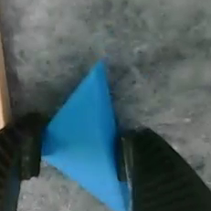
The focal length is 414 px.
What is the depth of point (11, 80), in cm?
11.9
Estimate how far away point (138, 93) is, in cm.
11.9
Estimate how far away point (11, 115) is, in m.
0.124
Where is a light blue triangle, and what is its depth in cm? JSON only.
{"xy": [88, 130], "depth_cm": 11.3}
